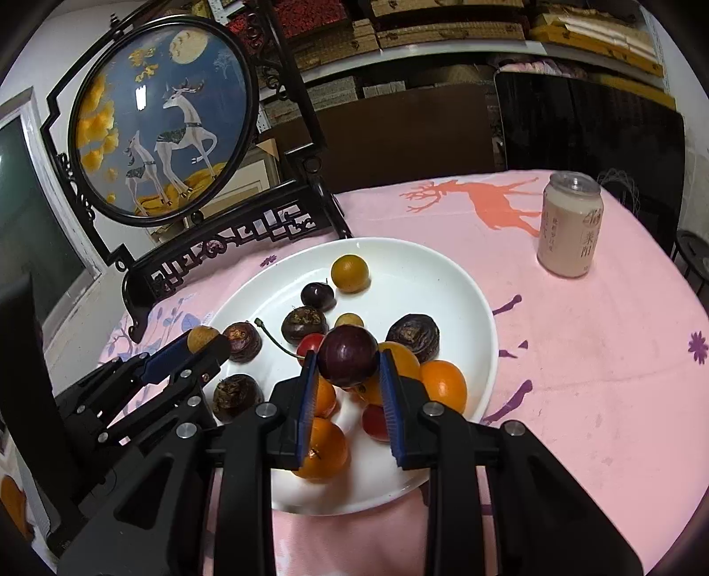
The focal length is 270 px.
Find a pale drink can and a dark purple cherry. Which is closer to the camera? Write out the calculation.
Pale drink can: pixel (569, 231), depth ≈ 17.8 cm
Dark purple cherry: pixel (348, 363), depth ≈ 11.3 cm
Compare the depths: 11.3 < 17.8
Answer: dark purple cherry
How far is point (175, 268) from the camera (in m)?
0.376
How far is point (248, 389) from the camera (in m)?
0.190
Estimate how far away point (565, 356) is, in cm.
15.6
